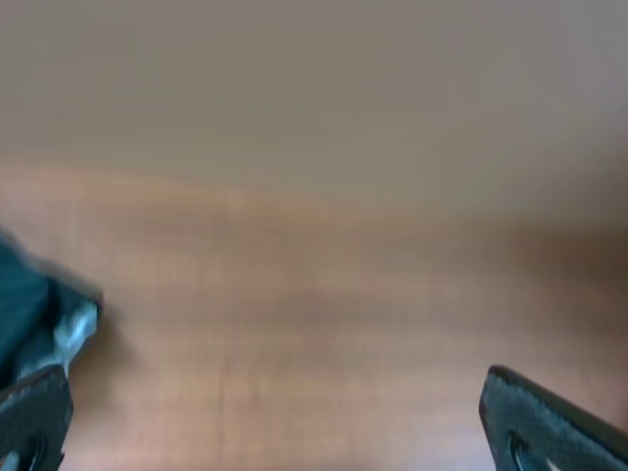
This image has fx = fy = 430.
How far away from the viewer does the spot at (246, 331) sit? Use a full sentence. Seen from the camera, the spot at (246, 331) lies at a depth of 47.8 cm.
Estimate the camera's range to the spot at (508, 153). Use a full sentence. In this image, the depth of the spot at (508, 153) is roughly 66.6 cm.
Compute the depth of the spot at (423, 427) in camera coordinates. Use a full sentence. The camera sees the spot at (423, 427) at a depth of 46.4 cm.
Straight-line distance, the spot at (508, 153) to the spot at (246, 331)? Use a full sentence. The spot at (508, 153) and the spot at (246, 331) sit about 47.5 cm from each other.
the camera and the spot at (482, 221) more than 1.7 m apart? no
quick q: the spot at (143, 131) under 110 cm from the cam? yes
